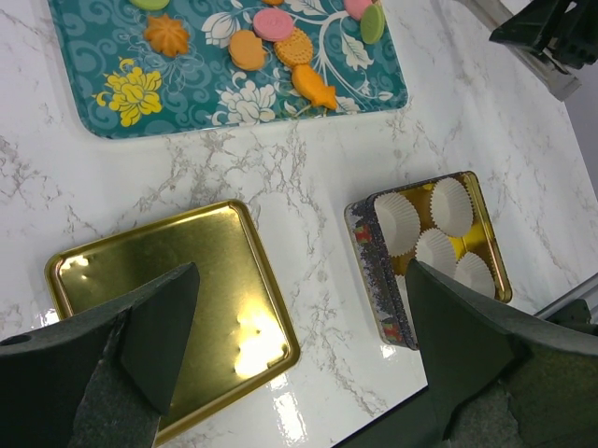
Prompt: Suppose a pointer is wrongly resting on the pink disc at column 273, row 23 instead of the green cookie at column 372, row 21. To fix it, should it slide right or left in the picture?
A. left
B. right
Response: B

Prompt: Would shifting the green cookie at column 372, row 21 to the right, in the camera's view, reduce its clearance from the pink disc?
A. no
B. yes
Response: A

